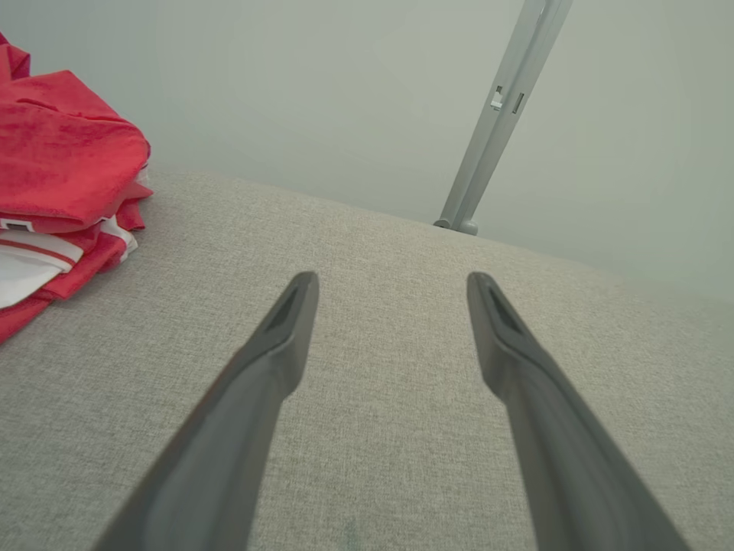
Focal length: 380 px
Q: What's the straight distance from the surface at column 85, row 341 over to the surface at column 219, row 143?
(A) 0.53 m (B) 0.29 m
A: (A) 0.53 m
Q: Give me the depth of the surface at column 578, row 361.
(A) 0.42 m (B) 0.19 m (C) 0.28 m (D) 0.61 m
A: (C) 0.28 m
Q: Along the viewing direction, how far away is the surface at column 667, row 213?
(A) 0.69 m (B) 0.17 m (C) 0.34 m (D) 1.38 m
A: (A) 0.69 m
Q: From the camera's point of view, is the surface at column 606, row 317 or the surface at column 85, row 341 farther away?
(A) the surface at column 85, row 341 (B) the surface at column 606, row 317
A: (B) the surface at column 606, row 317
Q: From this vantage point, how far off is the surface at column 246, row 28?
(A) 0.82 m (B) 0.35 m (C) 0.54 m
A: (C) 0.54 m
